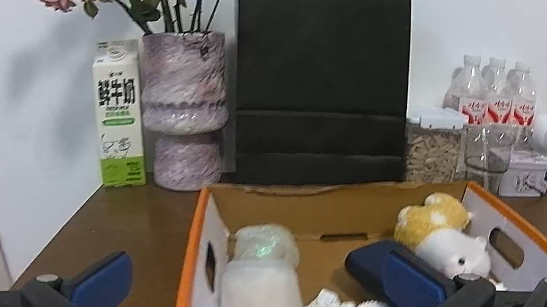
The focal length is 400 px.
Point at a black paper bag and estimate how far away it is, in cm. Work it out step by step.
Pixel: (323, 78)
Opposite edges: (235, 73), (408, 81)
Apparent size = √((408 − 235)² + (81 − 73)²) = 173 px
Physical size ≈ 25.5 cm
Depth = focal length × physical size / apparent size = 400 × 25.5 / 173 = 59.0 cm
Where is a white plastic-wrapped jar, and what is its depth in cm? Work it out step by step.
Pixel: (260, 279)
Opposite edges: (221, 274), (296, 273)
Apparent size = √((296 − 221)² + (274 − 273)²) = 75 px
Physical size ≈ 6.5 cm
Depth = focal length × physical size / apparent size = 400 × 6.5 / 75 = 34.7 cm
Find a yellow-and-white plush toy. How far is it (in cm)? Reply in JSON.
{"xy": [442, 231], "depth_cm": 37.4}
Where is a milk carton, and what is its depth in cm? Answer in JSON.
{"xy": [119, 115], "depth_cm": 59.2}
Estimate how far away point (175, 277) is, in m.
0.391
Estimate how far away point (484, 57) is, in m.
0.644
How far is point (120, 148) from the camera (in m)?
0.607
